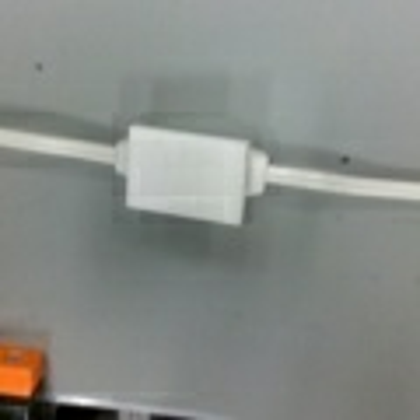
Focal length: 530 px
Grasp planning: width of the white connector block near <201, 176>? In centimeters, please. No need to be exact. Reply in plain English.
Roughly 3 centimeters.
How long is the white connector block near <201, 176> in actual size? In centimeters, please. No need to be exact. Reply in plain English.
Roughly 5 centimeters.
